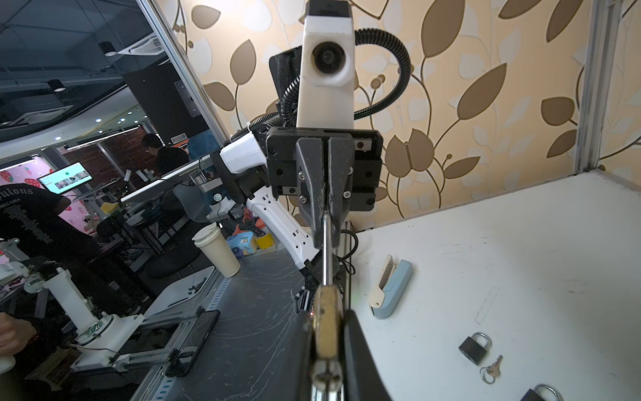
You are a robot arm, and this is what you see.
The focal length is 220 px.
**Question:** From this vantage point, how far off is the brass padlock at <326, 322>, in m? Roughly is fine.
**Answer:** 0.08 m

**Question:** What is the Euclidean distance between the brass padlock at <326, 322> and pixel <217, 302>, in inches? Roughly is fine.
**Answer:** 33 in

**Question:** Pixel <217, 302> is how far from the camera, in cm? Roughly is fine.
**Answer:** 76 cm

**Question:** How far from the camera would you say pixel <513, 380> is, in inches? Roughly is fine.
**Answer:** 14 in

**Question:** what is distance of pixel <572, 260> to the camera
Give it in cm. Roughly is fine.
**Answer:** 46 cm

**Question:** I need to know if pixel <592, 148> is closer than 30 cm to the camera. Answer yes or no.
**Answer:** No

